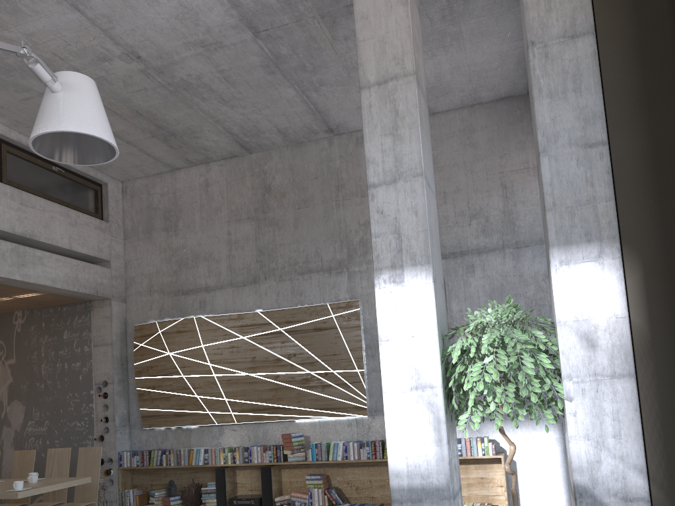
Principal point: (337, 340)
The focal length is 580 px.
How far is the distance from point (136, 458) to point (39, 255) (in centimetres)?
302

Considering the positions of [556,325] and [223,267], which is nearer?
[556,325]

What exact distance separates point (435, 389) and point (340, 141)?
16.6ft

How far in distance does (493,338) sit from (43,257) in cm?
608

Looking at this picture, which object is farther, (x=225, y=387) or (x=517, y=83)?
(x=225, y=387)

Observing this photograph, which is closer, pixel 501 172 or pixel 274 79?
pixel 274 79

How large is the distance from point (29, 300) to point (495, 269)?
642 centimetres

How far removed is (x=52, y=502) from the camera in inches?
281

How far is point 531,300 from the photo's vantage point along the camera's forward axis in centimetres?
690

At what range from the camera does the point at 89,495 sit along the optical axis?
23.1 feet

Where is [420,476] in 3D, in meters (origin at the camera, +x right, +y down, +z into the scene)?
(0.54, 0.89, 3.80)

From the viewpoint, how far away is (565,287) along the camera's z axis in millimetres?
3589

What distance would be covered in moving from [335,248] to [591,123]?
175 inches

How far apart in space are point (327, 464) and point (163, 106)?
4835mm

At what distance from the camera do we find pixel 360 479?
741 cm

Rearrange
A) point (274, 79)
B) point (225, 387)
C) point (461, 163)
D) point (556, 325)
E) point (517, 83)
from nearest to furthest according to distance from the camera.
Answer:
point (556, 325) → point (274, 79) → point (517, 83) → point (461, 163) → point (225, 387)

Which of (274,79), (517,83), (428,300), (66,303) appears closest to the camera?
(428,300)

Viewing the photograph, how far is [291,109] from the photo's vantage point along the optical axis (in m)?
7.06

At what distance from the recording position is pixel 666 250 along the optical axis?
3.42 m

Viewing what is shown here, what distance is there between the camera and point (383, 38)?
4090 millimetres

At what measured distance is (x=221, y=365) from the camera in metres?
7.94

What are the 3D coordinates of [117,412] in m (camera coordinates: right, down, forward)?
(-3.18, 1.04, 8.36)

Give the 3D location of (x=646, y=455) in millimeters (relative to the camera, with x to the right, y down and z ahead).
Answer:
(1818, 681, 3403)
